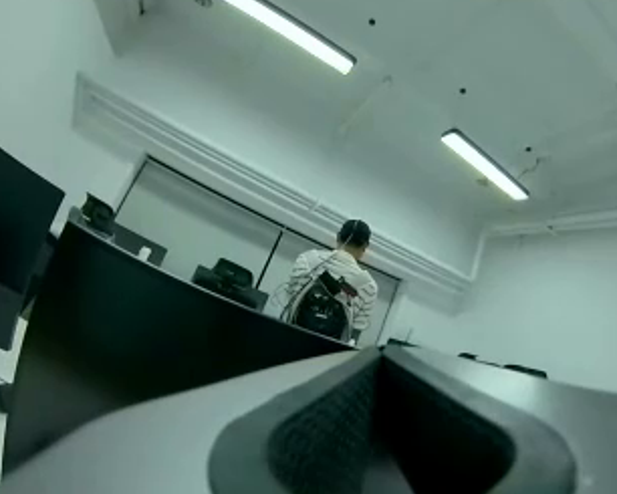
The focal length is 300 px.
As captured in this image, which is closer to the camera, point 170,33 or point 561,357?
point 561,357

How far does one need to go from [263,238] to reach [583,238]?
3.660 metres

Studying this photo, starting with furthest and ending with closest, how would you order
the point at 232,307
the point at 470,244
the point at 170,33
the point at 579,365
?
the point at 470,244
the point at 170,33
the point at 579,365
the point at 232,307

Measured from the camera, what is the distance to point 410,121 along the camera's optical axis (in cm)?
291.3

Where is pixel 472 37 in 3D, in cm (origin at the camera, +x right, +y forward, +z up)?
(121.7, 175.6, 160.8)

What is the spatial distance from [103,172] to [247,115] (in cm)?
163.8

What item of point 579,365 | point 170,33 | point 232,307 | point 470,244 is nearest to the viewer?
point 232,307

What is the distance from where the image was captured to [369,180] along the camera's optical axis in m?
3.436

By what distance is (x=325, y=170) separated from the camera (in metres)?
3.329

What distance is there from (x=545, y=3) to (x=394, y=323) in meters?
3.689

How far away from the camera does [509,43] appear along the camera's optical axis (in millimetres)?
1635

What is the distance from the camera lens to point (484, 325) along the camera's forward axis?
11.200 feet

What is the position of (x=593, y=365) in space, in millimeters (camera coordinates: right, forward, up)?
(2562, 2045, -1256)

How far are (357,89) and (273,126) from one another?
39.86 inches

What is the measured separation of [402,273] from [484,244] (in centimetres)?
138.6

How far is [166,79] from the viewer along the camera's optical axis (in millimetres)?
2971

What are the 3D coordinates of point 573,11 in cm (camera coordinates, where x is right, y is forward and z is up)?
(163.2, 109.5, 147.6)

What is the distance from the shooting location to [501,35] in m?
1.614

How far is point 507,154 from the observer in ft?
8.996

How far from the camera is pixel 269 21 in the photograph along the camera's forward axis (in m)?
1.864

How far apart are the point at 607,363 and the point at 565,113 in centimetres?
237.8

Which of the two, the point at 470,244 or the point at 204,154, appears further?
the point at 470,244
